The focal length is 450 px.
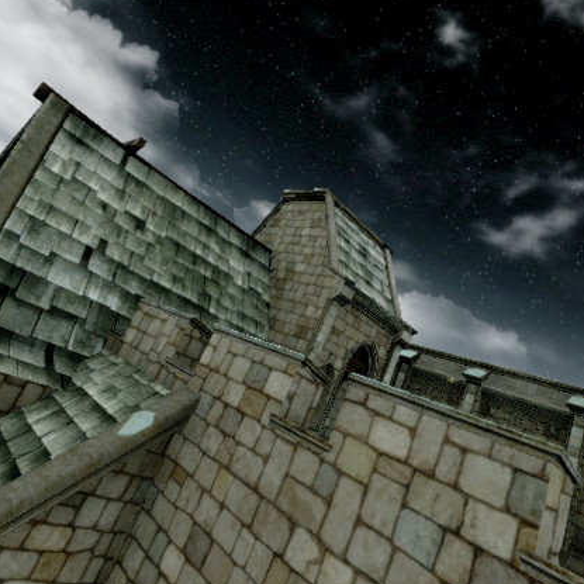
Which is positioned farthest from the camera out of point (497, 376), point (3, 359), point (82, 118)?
point (497, 376)

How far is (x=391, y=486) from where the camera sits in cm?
480

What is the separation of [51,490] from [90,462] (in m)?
0.50

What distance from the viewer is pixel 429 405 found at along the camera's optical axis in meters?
4.83

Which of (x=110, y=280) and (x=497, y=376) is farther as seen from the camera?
(x=497, y=376)

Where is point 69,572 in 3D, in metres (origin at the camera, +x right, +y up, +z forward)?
(-2.96, -3.69, 6.80)

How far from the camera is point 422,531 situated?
14.5 feet

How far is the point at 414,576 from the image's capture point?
4344 millimetres

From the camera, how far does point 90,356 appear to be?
10.3 m

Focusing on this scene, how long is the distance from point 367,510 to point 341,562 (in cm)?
54

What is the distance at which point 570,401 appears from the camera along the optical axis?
15079 mm

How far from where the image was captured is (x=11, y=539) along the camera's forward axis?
625cm

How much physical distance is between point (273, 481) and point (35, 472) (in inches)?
128

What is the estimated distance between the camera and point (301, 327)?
14339 millimetres

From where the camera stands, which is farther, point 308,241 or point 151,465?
point 308,241

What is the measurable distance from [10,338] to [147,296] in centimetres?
338

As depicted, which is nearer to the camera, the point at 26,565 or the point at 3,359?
the point at 26,565

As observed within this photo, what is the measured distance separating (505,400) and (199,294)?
465 inches

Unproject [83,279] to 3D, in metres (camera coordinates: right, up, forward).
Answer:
(-4.79, 0.36, 10.70)

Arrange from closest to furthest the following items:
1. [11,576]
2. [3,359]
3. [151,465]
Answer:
[11,576], [151,465], [3,359]

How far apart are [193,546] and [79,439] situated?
2419mm

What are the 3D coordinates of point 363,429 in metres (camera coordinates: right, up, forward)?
(0.82, -1.50, 5.27)

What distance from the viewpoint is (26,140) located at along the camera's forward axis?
10597 millimetres
